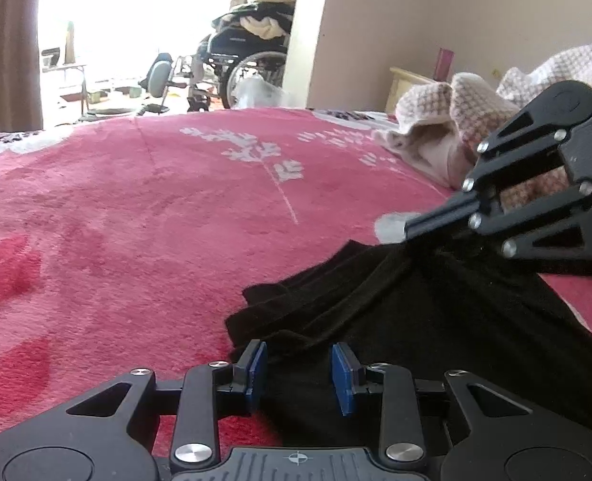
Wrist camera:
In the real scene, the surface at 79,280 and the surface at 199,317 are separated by 9.2 centimetres, point to point.
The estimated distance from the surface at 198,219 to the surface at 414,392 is 24.8 centimetres.
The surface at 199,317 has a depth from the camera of 20.7 centimetres.
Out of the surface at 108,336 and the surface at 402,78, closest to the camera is the surface at 108,336.
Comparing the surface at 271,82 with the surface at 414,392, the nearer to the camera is the surface at 414,392.
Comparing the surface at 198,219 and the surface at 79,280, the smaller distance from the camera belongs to the surface at 79,280.
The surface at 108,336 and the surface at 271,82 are 190.9 centimetres apart.
